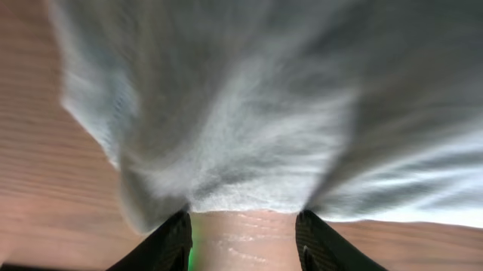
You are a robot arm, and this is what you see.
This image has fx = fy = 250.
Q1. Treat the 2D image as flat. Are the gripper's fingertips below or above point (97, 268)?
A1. Above

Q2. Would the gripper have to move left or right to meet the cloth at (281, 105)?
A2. Right

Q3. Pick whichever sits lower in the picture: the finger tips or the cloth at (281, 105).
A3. The finger tips

